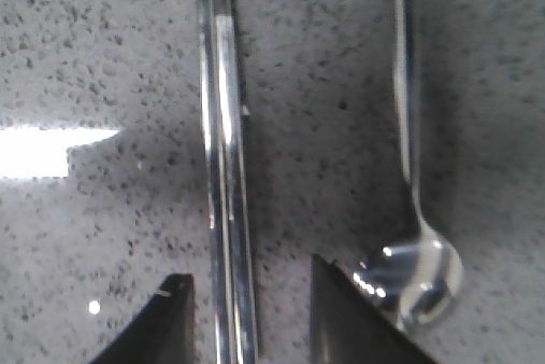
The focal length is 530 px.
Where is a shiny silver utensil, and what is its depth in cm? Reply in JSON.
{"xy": [221, 102], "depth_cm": 15.8}
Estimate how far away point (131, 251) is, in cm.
16.8
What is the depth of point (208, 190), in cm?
16.4
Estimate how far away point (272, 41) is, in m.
0.15
